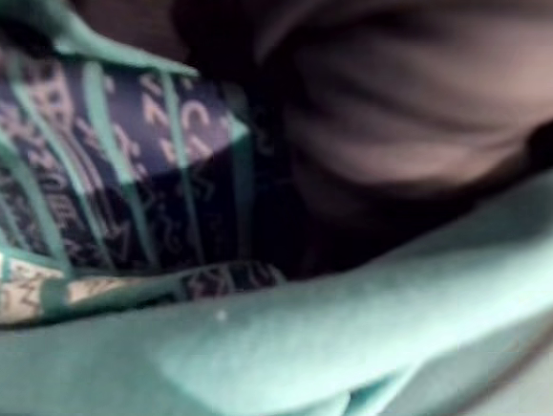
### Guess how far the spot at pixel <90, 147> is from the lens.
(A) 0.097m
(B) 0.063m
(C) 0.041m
(A) 0.097m

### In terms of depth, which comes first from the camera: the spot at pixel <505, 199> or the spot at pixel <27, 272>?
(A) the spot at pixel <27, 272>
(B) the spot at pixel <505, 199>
(B) the spot at pixel <505, 199>

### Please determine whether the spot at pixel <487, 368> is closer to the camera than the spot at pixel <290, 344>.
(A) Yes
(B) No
(B) No

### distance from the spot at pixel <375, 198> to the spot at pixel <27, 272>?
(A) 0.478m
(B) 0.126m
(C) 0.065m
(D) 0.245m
(B) 0.126m

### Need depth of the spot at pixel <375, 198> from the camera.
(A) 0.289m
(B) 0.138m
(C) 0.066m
(C) 0.066m

